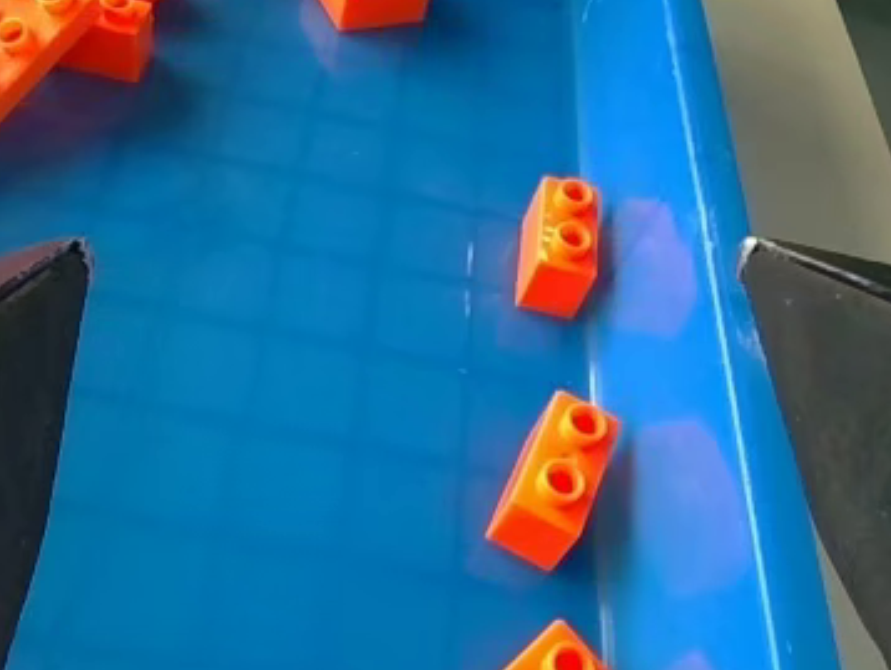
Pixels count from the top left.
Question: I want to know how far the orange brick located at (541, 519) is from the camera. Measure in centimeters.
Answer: 19.4 centimeters

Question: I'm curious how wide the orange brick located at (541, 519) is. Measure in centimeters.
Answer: 1.6 centimeters

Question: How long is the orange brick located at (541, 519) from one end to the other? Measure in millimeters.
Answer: 34 millimeters

